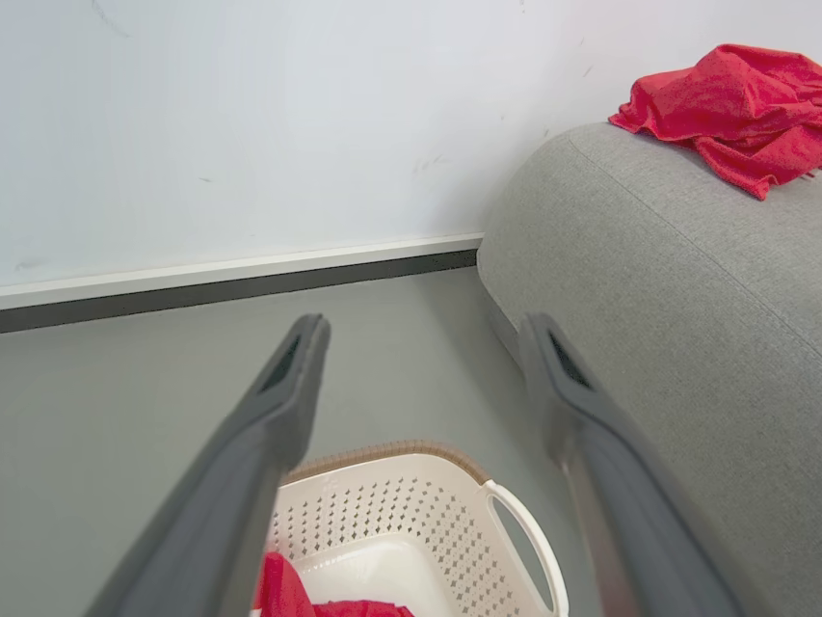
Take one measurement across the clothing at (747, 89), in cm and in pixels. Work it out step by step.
Physical size: about 12.9 cm
Edge pixels: (709, 164), (768, 49)
Size in pixels = sqrt((768 - 709)^2 + (164 - 49)^2) = 129 px
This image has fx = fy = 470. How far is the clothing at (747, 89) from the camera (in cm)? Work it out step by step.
Distance from the camera = focal length * physical size / size in pixels = 470 * 12.9 / 129 = 47.0 cm
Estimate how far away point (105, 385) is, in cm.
55.5
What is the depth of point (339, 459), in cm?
38.5
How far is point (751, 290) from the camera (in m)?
0.38
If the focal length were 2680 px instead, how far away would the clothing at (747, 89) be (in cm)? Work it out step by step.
Distance from the camera = focal length * physical size / size in pixels = 2680 * 12.9 / 129 = 268.0 cm
